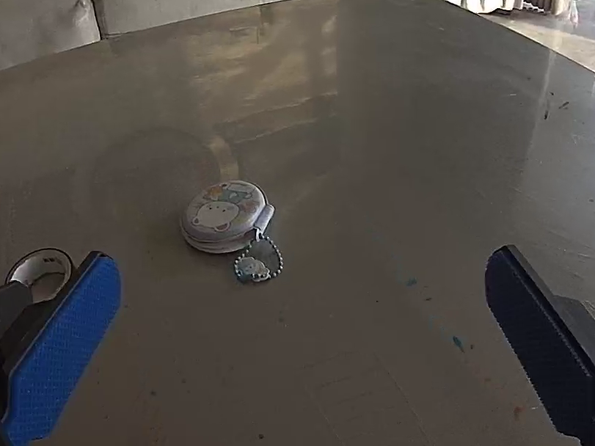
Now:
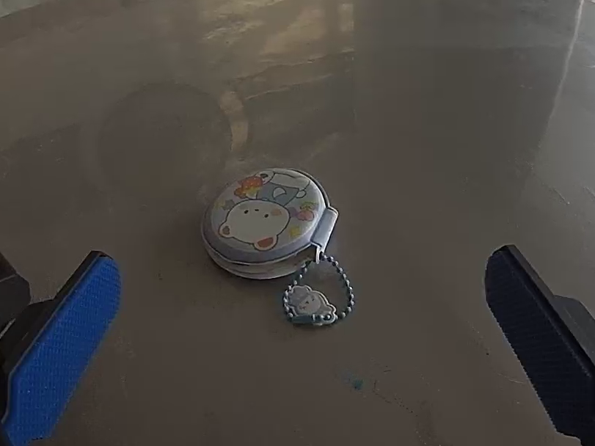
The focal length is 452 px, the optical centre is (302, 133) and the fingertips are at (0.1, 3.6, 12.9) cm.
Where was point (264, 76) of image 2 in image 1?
[251, 120]
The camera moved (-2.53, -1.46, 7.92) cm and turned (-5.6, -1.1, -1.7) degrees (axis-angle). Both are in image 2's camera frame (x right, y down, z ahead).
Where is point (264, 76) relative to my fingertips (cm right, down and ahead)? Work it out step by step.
Same point in image 1: (251, 120)
Lens distortion: small
Without the rotation = (251, 120) rotated by (5.6, 1.1, 1.7) degrees = (260, 74)
Parallax in x = 260 - 264 = -4 px, too small to triangulate
Depth: about 31.5 cm
Right of the camera = (x - centre x) * depth / focal length = (264 - 302) * 31.5 / 452 = -2.6 cm
Down from the camera = (y - centre y) * depth / focal length = (76 - 133) * 31.5 / 452 = -4.0 cm
Offset = (right, down, depth) - fingertips = (-2.6, -4.0, 31.5) - (0.1, 3.6, 12.9) = (-2.7, -7.6, 18.6) cm
Between the fingers? no
